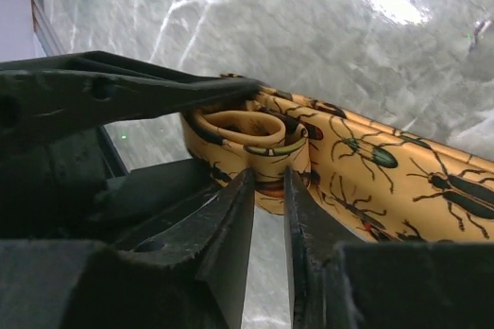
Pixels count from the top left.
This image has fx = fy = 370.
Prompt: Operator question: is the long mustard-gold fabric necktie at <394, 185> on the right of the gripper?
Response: yep

